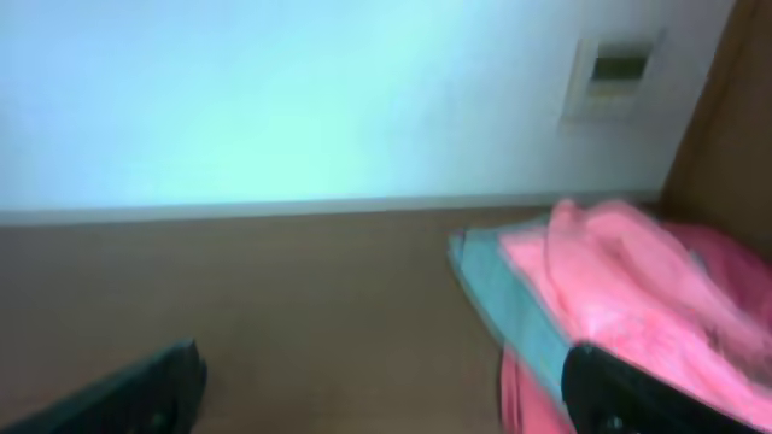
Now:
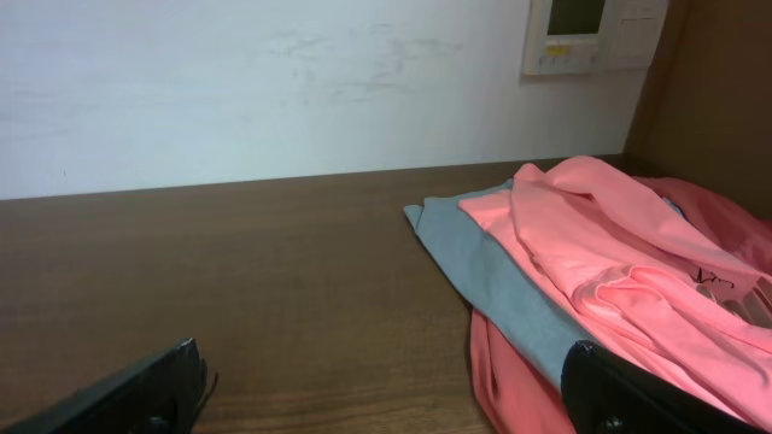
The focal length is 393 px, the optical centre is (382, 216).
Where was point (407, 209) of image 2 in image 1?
[451, 238]
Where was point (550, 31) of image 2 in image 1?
[594, 75]
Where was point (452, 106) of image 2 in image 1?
[496, 143]
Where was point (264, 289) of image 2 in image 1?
[326, 310]
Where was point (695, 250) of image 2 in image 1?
[711, 306]
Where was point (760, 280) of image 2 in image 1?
[767, 341]
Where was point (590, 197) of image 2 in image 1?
[620, 242]
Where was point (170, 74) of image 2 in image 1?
[249, 113]
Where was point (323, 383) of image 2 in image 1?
[377, 397]
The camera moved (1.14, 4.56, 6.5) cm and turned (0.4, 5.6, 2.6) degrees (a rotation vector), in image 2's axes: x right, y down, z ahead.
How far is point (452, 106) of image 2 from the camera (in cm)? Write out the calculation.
Match in image 1: (496, 143)
Lens distortion: small
Corrected for the turn = (496, 143) rotated by (-0.4, -5.6, -2.6) degrees = (452, 143)
Shift in y = 143 − 106 = 37 px
Pixels from centre = 143 − 216 = -73 px
Depth = (focal length × move down − pixels from centre × move ahead) / shift = (393 × 4.56 − (-73) × 6.5) / 37 = (1792.08 − (-474.5)) / 37 = 2266.58 / 37 = 61.3 cm
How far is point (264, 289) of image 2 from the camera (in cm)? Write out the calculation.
Match in image 1: (326, 310)
Lens distortion: small
Corrected for the turn = (326, 310) rotated by (-0.4, -5.6, -2.6) degrees = (291, 318)
Shift in y = 318 − 289 = 29 px
Pixels from centre = 318 − 216 = 102 px
Depth = (focal length × move down − pixels from centre × move ahead) / shift = (393 × 4.56 − 102 × 6.5) / 29 = (1792.08 − 663) / 29 = 1129.08 / 29 = 38.9 cm
